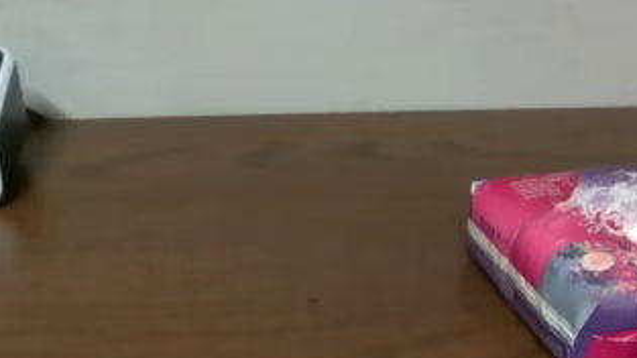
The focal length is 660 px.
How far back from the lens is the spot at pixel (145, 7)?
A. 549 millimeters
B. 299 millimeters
A

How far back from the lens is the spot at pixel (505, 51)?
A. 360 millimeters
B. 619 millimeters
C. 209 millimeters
B

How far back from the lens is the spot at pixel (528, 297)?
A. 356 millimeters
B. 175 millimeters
A

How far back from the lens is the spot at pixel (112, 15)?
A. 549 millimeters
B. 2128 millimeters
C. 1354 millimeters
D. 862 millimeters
A

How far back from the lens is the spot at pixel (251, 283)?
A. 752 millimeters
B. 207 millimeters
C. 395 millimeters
C

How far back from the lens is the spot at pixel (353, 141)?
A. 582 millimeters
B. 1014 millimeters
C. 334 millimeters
A

